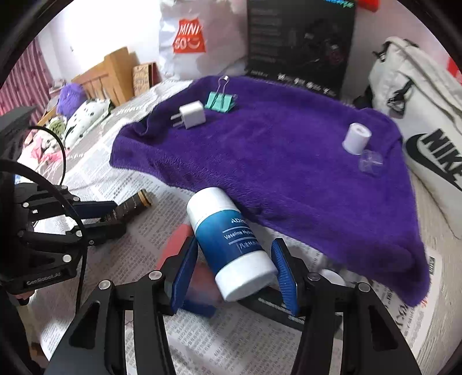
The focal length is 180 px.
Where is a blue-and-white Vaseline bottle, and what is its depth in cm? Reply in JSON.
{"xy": [242, 268], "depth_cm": 8.6}
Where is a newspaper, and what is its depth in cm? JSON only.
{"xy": [238, 341], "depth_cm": 9.4}
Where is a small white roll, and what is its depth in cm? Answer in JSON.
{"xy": [358, 136], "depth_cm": 16.8}
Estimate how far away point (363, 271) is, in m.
0.108
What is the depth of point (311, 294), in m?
0.065
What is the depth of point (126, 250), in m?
0.135
